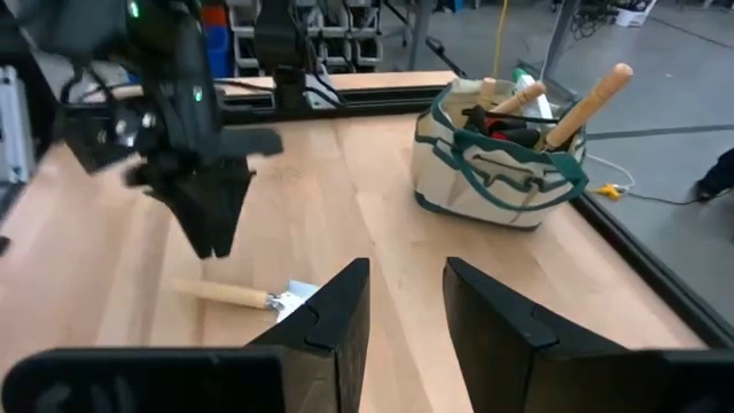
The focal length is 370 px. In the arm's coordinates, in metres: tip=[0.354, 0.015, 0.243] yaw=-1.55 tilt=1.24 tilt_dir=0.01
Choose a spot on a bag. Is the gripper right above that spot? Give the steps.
Bag: pixel (502, 155)
Going straight down, the gripper lands: below the image
Offset right in the image ≈ 0.133 m
Offset up in the image ≈ 0.260 m
Image right, in the arm's axes = (cos(yaw), sin(yaw)) = (cos(-1.55), sin(-1.55)) = (0.021, -1.000)
Image up, in the arm's axes = (-sin(yaw), cos(yaw)) = (1.000, 0.021)
Move = offset right × image right + offset up × image up = 0.133 × (0.021, -1.000) + 0.260 × (1.000, 0.021) = (0.263, -0.128) m
Target = tip + move = (0.354, 0.015) + (0.263, -0.128) = (0.617, -0.113) m
Distance to move = √(0.263² + (-0.128)²) = 0.292 m
Lined up (within 0.02 m)? 0.292 ≥ 0.02, so no
